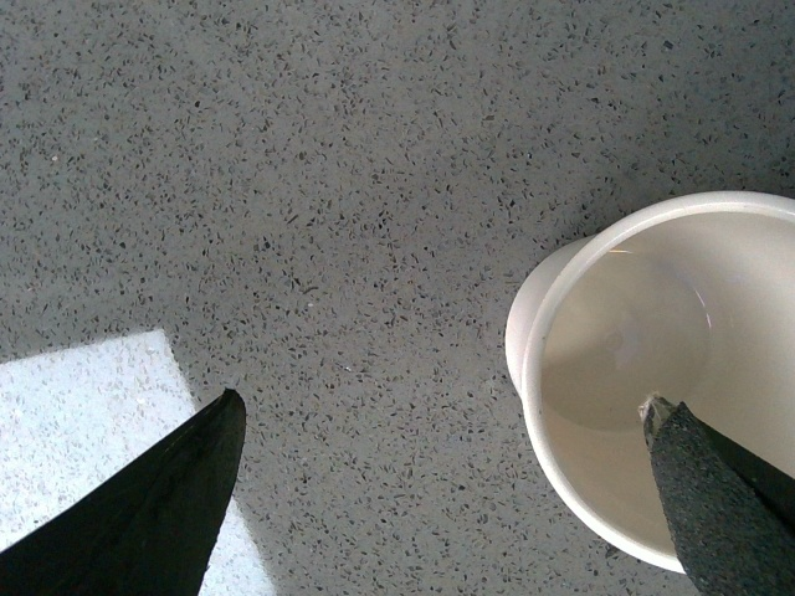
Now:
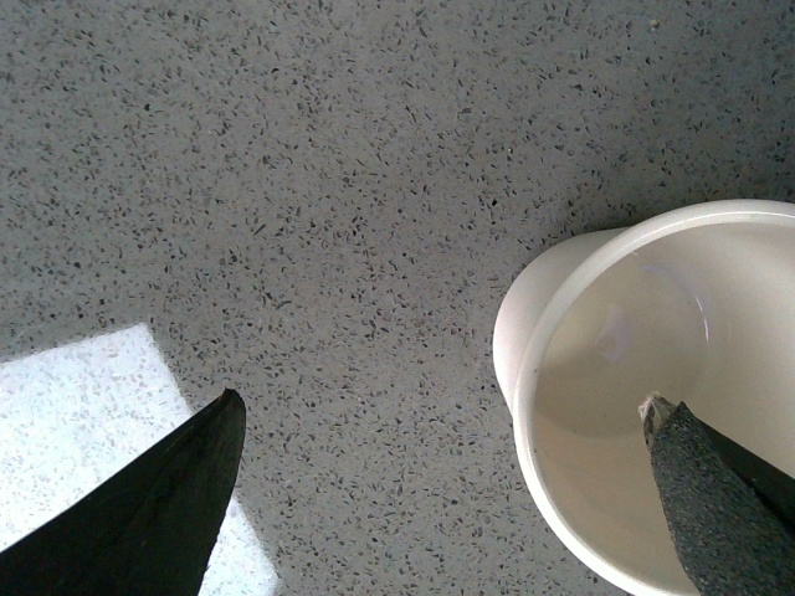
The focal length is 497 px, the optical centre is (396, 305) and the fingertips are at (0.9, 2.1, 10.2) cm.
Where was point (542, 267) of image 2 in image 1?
[551, 262]
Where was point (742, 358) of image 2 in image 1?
[744, 356]
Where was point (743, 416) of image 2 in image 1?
[745, 415]
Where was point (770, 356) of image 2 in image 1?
[771, 355]
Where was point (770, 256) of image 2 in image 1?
[768, 254]
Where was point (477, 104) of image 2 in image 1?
[500, 112]
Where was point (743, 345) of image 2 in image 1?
[746, 344]
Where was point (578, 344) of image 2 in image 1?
[586, 340]
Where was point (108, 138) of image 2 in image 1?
[160, 130]
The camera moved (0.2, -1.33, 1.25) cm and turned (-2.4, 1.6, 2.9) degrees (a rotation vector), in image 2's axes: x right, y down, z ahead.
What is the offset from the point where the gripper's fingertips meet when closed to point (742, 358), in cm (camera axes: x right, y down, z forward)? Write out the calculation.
Match in image 1: (744, 356)
Lens distortion: small
Without the rotation = (744, 356) rotated by (2.4, -1.6, -2.9) degrees = (724, 317)
Parallax in y = 317 − 358 = -41 px
Pixels from centre = 317 − 305 = 12 px
Depth = (focal length × move down − pixels from centre × move ahead) ÷ parallax = (497 × (-1.33) − 12 × 1.25) ÷ (-41) = (-661.01 − 15) ÷ (-41) = -676.01 ÷ (-41) = 16.5 cm
Right of the camera = (x − centre x) × depth ÷ focal length = (742 − 396) × 16.5 ÷ 497 = 11.5 cm
Down from the camera = (y − centre y) × depth ÷ focal length = (358 − 305) × 16.5 ÷ 497 = 1.8 cm
From the fingertips = (right, down, depth) − fingertips = (11.5, 1.8, 16.5) − (0.9, 2.1, 10.2) = (10.6, -0.3, 6.3) cm
If I closed now, would that point be between the fingertips? no
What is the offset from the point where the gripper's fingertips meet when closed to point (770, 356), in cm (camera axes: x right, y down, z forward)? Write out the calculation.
Match in image 1: (771, 355)
Lens distortion: small
Without the rotation = (771, 355) rotated by (2.4, -1.6, -2.9) degrees = (750, 315)
Parallax in y = 315 − 356 = -41 px
Pixels from centre = 315 − 305 = 10 px
Depth = (focal length × move down − pixels from centre × move ahead) ÷ parallax = (497 × (-1.33) − 10 × 1.25) ÷ (-41) = (-661.01 − 12.5) ÷ (-41) = -673.51 ÷ (-41) = 16.4 cm
Right of the camera ≈ 12.5 cm
Down from the camera ≈ 1.7 cm
From the fingertips = (right, down, depth) − fingertips = (12.5, 1.7, 16.4) − (0.9, 2.1, 10.2) = (11.6, -0.4, 6.2) cm
If I closed now, would that point be between the fingertips? no
